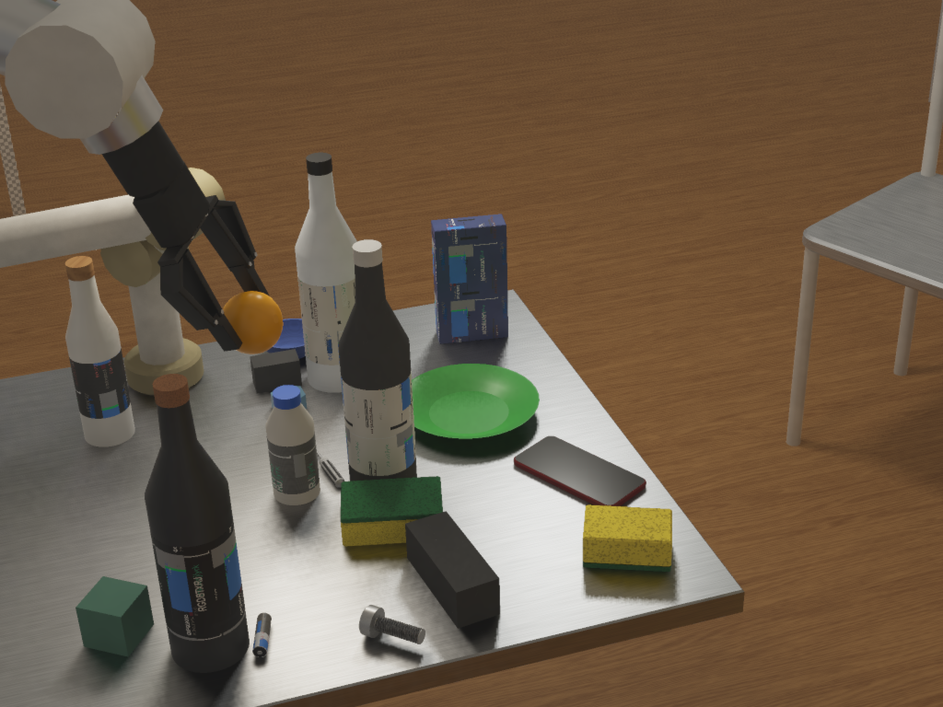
Depth-wise, of the box @ (x=470, y=278) and the sponge @ (x=627, y=538), the nearer is the sponge.
The bottle @ (x=292, y=448) and the box @ (x=470, y=278) are forty-one centimetres apart.
As for the spot at (x=282, y=35) and the phone @ (x=579, y=472), the farther away is the spot at (x=282, y=35).
Depth-wise, of the bottle @ (x=292, y=448) and the spot at (x=210, y=325), the nearer is the spot at (x=210, y=325).
The depth at the spot at (x=268, y=336) is one hundred forty centimetres.
The depth of the spot at (x=83, y=374) is one hundred sixty-eight centimetres.
Straight-line distance, the spot at (x=336, y=376) to the sponge @ (x=627, y=538): forty-nine centimetres.
Of the spot at (x=273, y=142) and the spot at (x=381, y=318), the more remote from the camera is the spot at (x=273, y=142).
